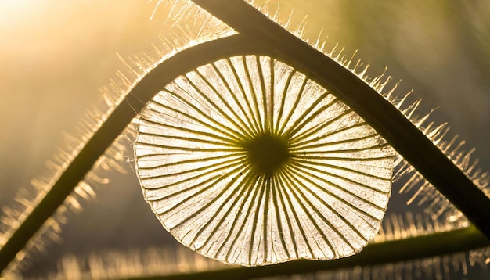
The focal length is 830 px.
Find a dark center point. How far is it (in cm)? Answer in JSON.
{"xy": [267, 154], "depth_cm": 6.3}
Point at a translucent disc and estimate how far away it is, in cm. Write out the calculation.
Position in the image: (261, 166)
Opposite edges: (139, 128), (386, 203)
Apparent size = sqrt((386 - 139)^2 + (203 - 128)^2) = 258 px
Physical size: about 2.0 cm
Depth = focal length * physical size / apparent size = 830 * 2.0 / 258 = 6.4 cm
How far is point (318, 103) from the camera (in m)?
0.061
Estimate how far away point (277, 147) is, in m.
0.062
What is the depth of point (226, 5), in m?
0.055
